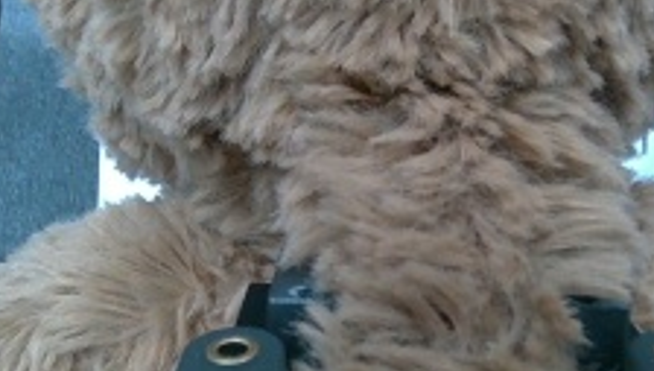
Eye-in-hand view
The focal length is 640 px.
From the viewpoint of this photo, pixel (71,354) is 9.1 centimeters away.
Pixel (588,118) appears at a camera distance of 8.4 centimeters.
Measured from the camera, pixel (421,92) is 8.2 centimeters away.
